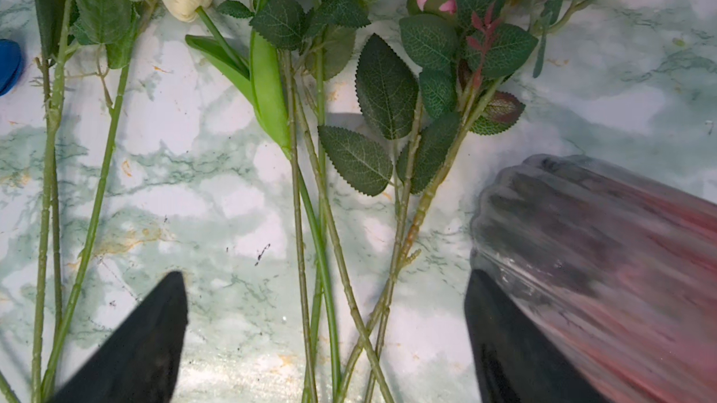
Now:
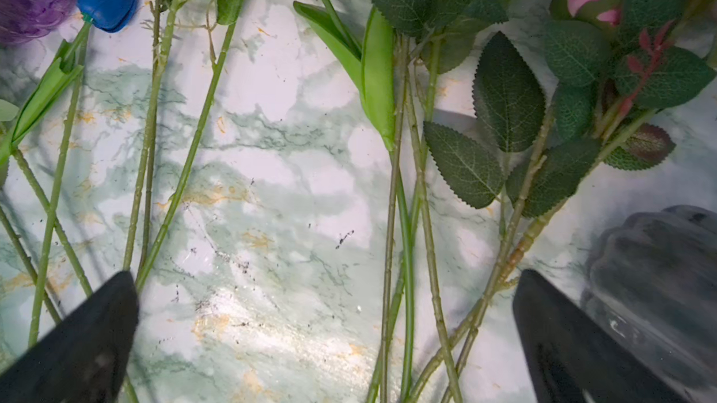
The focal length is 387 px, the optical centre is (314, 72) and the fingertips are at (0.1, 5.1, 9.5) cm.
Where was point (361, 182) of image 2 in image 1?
[271, 196]
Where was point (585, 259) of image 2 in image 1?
[469, 220]
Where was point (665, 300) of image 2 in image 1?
[531, 245]
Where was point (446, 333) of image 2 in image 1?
[361, 319]
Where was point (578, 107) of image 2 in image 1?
[441, 88]
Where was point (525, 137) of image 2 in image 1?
[406, 123]
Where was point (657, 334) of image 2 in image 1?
[522, 270]
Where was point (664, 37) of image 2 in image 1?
[493, 16]
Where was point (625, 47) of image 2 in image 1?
[467, 30]
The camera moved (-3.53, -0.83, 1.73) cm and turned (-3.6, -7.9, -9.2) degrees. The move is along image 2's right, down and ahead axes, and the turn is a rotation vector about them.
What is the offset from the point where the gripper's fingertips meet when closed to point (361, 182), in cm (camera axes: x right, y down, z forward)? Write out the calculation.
Same point in image 1: (271, 196)
Lens distortion: small
With the camera's turn undone = (271, 196) rotated by (3.6, 7.9, 9.2) degrees = (308, 165)
Shift in x = 308 − 361 = -53 px
Pixels from centre = 308 − 314 = -6 px
Depth = (focal length × move right − pixels from centre × move ahead) ÷ shift = (387 × (-3.53) − (-6) × 1.73) ÷ (-53) = (-1366.11 − (-10.38)) ÷ (-53) = -1355.73 ÷ (-53) = 25.6 cm
Right of the camera ≈ 3.1 cm
Down from the camera ≈ 6.8 cm
Offset = (right, down, depth) − fingertips = (3.1, 6.8, 25.6) − (0.1, 5.1, 9.5) = (3.0, 1.7, 16.1) cm
Between the fingers? no
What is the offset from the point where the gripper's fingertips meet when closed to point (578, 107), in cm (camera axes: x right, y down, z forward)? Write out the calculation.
Same point in image 1: (441, 88)
Lens distortion: small
With the camera's turn undone = (441, 88) rotated by (3.6, 7.9, 9.2) degrees = (500, 90)
Shift in x = 500 − 578 = -78 px
Pixels from centre = 500 − 314 = 186 px
Depth = (focal length × move right − pixels from centre × move ahead) ÷ shift = (387 × (-3.53) − 186 × 1.73) ÷ (-78) = (-1366.11 − 321.78) ÷ (-78) = -1687.89 ÷ (-78) = 21.6 cm
Right of the camera = (x − centre x) × depth ÷ focal length = (578 − 314) × 21.6 ÷ 387 = 14.7 cm
Down from the camera = (y − centre y) × depth ÷ focal length = (107 − 72) × 21.6 ÷ 387 = 2.0 cm
Offset = (right, down, depth) − fingertips = (14.7, 2.0, 21.6) − (0.1, 5.1, 9.5) = (14.6, -3.1, 12.1) cm
Between the fingers? no
